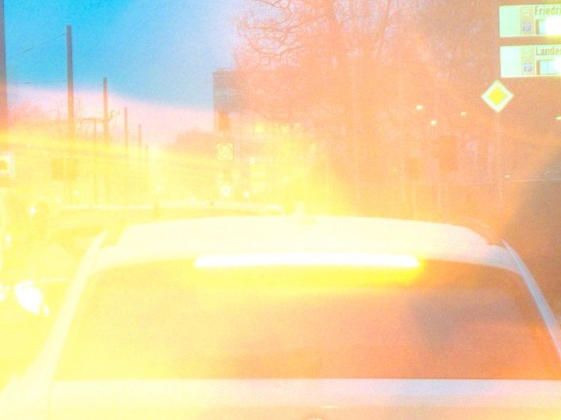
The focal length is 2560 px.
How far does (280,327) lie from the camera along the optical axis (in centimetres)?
618

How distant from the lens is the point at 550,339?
6.22m

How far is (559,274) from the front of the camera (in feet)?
20.4

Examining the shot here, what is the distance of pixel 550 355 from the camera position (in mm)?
6170
